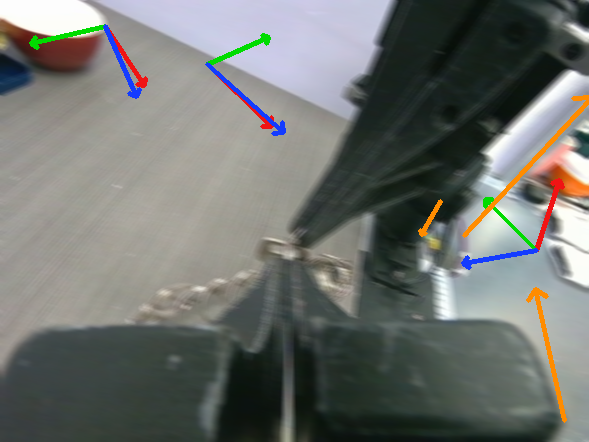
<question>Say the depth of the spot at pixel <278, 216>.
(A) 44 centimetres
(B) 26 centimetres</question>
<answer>A</answer>
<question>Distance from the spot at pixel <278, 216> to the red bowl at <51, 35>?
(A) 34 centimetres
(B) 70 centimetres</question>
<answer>A</answer>
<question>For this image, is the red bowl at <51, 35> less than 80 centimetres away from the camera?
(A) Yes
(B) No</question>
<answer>A</answer>
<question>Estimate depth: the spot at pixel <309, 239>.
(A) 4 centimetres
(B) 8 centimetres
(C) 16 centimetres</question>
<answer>C</answer>
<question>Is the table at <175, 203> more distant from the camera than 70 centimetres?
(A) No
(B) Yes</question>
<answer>A</answer>
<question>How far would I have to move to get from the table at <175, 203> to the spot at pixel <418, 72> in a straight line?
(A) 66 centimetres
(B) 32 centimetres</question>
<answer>B</answer>
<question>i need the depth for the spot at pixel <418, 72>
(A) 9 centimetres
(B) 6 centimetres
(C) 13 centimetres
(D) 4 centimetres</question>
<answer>C</answer>
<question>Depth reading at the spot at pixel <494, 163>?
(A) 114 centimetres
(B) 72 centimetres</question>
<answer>B</answer>
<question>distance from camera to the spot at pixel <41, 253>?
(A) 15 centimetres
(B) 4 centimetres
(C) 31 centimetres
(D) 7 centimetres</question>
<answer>C</answer>
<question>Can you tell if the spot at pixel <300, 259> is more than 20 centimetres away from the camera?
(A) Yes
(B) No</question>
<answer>B</answer>
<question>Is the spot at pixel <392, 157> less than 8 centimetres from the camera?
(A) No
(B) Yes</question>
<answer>A</answer>
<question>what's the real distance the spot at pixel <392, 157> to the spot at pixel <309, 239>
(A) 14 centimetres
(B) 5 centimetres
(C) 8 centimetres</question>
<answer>B</answer>
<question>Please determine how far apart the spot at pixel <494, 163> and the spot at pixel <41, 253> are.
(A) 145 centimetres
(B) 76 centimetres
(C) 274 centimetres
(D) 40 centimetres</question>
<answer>B</answer>
